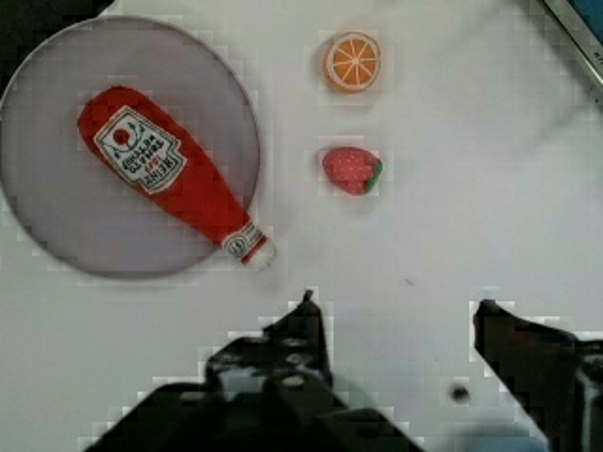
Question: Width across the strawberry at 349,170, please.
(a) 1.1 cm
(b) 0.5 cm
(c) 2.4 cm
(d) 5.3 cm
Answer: d

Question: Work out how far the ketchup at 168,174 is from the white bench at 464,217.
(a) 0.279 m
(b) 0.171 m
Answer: a

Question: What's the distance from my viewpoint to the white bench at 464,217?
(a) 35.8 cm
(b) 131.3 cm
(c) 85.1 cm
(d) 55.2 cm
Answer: d

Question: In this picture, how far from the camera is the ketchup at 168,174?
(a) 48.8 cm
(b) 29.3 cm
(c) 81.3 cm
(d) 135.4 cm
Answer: a

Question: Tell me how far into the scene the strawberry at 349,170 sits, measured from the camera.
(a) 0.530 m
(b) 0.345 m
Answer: a

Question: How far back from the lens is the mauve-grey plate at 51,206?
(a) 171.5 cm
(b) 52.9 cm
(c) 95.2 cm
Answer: b

